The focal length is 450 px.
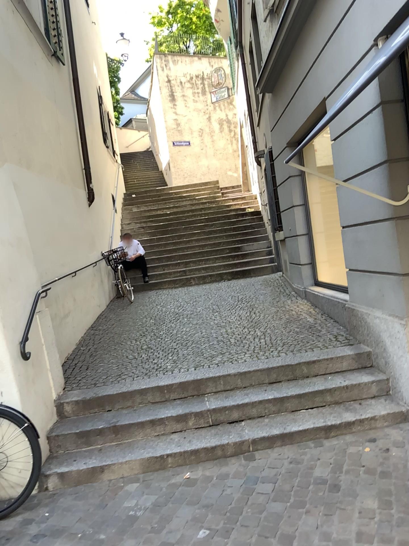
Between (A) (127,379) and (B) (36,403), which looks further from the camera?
(A) (127,379)

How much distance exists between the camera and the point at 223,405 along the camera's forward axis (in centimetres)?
357

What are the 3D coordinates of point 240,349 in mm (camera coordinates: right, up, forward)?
(345, -763, 4426)

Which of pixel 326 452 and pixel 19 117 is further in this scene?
pixel 19 117

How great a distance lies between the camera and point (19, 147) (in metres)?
4.38

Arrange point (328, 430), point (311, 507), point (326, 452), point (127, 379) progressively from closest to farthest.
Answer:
1. point (311, 507)
2. point (326, 452)
3. point (328, 430)
4. point (127, 379)

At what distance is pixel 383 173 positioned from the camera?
10.9ft

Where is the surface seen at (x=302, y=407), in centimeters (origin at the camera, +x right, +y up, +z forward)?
(76, -106, 355)

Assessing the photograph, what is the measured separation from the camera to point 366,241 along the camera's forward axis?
11.9 ft

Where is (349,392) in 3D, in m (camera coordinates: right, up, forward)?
(1.15, -0.96, 3.62)

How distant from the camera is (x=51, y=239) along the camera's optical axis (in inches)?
191

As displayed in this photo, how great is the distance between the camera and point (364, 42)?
3186mm

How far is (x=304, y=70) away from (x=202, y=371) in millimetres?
3207

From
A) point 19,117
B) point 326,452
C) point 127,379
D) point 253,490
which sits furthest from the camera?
point 19,117

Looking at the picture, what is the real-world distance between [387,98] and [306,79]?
64.4 inches

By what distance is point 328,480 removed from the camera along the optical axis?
8.92 ft

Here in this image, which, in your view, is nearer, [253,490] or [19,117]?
[253,490]

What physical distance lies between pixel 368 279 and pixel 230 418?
1.59m

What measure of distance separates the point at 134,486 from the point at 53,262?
2.61 metres

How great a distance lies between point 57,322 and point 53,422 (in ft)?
3.89

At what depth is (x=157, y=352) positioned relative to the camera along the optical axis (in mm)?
4684

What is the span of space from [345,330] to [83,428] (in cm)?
264

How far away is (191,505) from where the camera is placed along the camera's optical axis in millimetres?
2670
